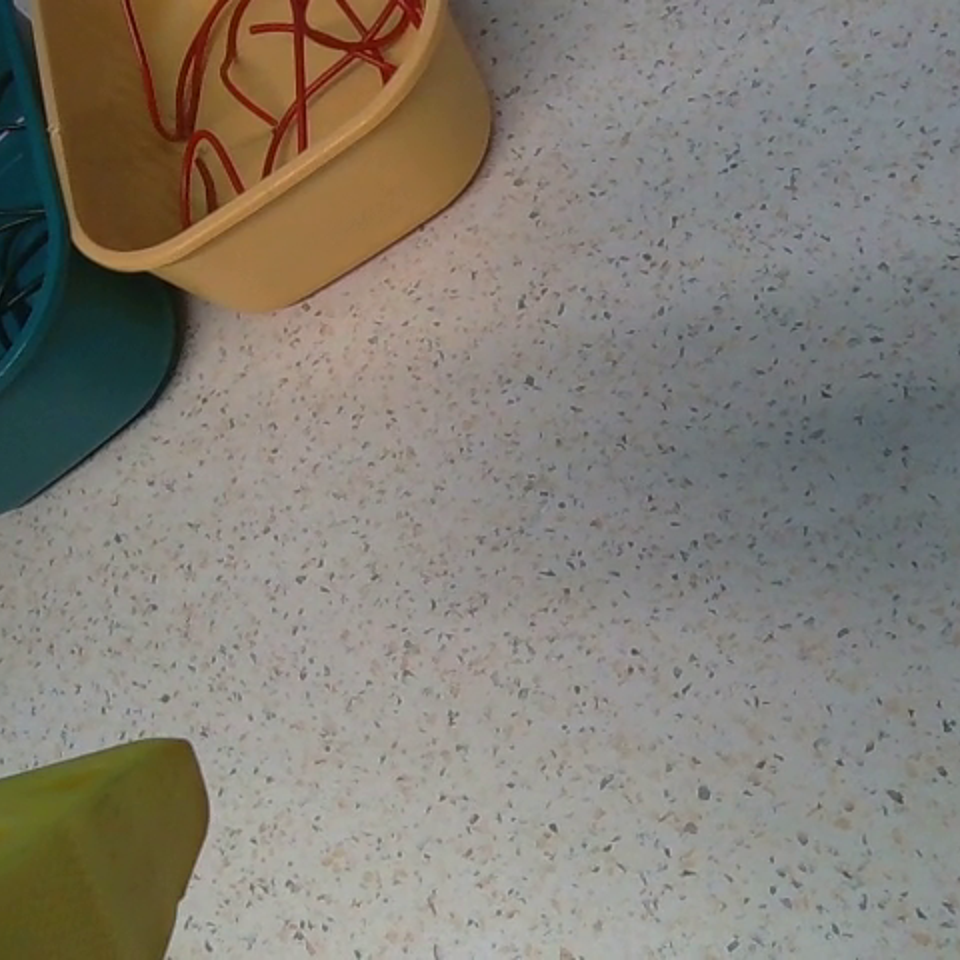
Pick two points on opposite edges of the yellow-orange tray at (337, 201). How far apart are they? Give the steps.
Physical size ≈ 16.3 cm
Edges: (55, 156), (485, 156)
Size in pixels = 485 − 55 = 430 px
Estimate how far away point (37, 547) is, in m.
0.337
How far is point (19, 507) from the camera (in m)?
0.347
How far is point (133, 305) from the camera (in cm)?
30.3
